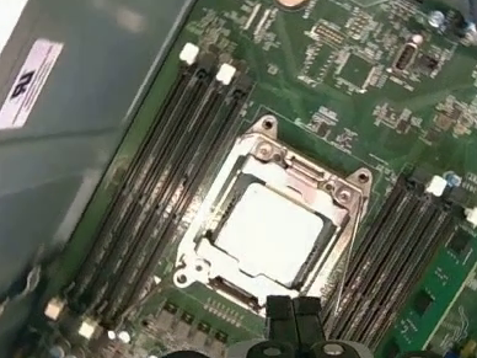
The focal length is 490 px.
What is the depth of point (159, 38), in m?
0.235
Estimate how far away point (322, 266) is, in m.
0.250
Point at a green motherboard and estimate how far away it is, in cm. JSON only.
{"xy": [464, 155], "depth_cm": 24.7}
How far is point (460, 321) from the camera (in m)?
0.251
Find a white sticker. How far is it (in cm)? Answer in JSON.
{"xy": [46, 51], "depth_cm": 14.5}
